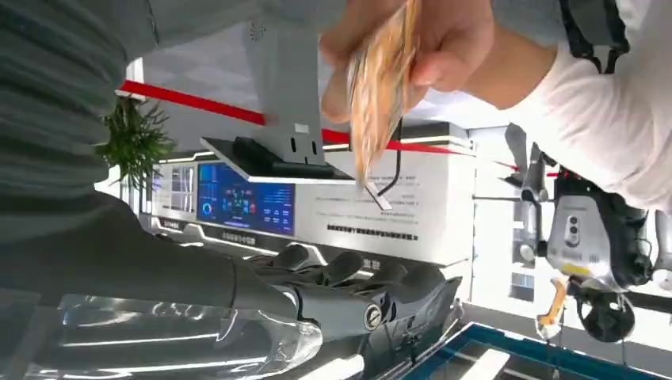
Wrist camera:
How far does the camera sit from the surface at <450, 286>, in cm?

About 362.1cm.

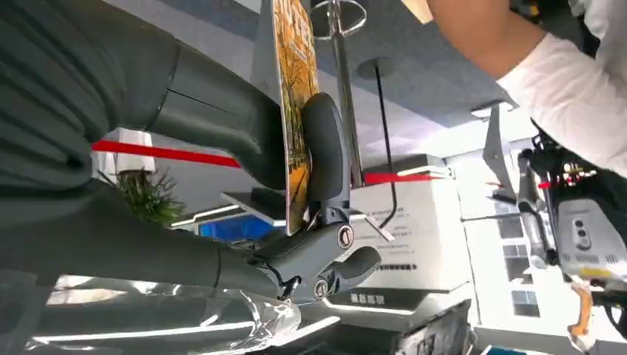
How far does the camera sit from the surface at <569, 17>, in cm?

About 73.5cm.

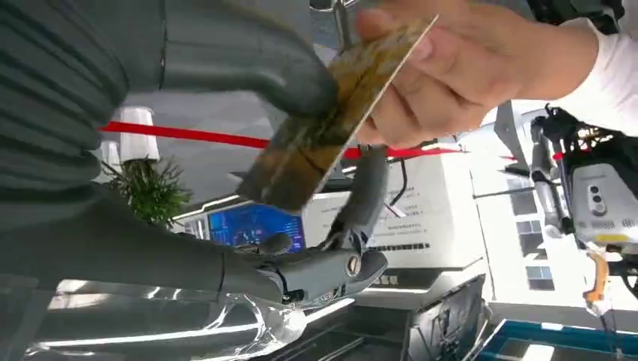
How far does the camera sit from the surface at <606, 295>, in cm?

About 145.7cm.

